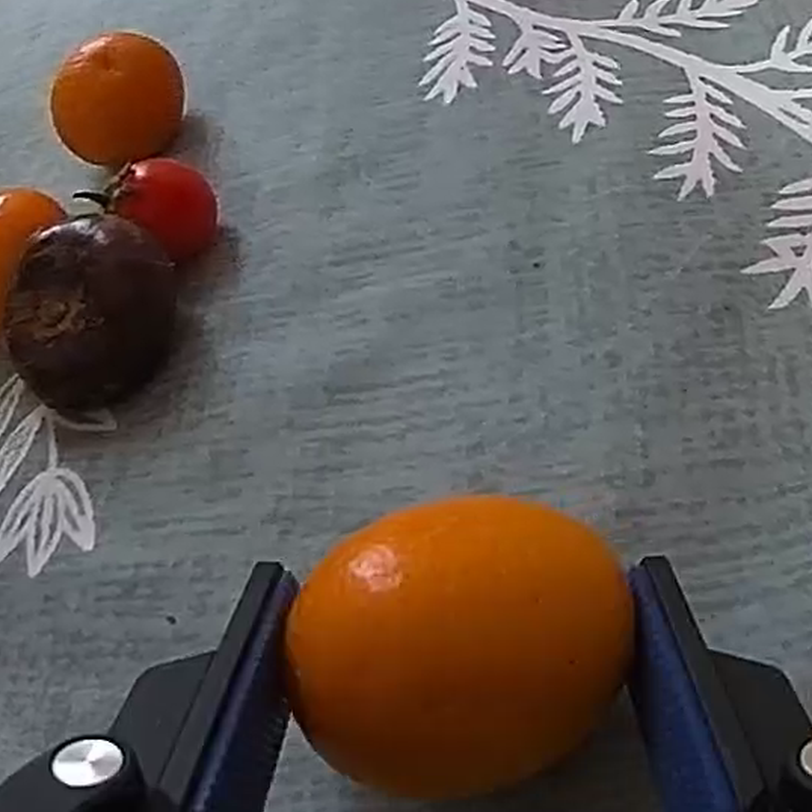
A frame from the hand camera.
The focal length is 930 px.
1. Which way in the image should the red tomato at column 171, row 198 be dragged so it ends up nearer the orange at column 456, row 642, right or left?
right
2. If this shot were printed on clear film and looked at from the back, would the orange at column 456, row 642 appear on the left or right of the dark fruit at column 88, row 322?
left
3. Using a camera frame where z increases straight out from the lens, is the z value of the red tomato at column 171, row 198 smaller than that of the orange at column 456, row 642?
no
